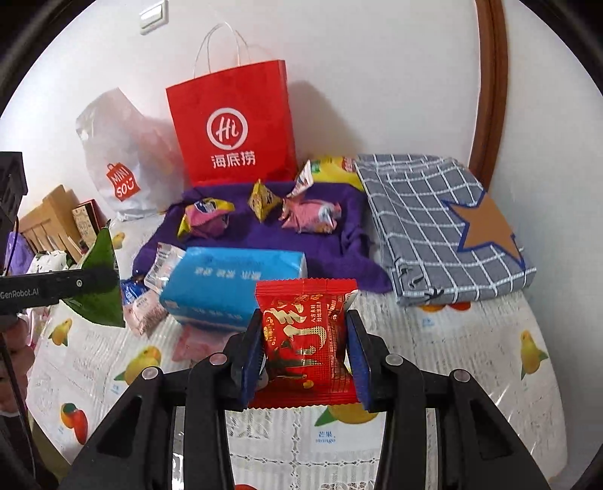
Which is nearer to the camera, would you say: the spot at pixel (277,315) or the blue tissue pack?
Answer:
spot at pixel (277,315)
Find the distance between the folded grey checked cloth and the camera. (Unit: m)
Answer:
0.334
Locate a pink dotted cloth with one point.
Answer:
pink dotted cloth not found
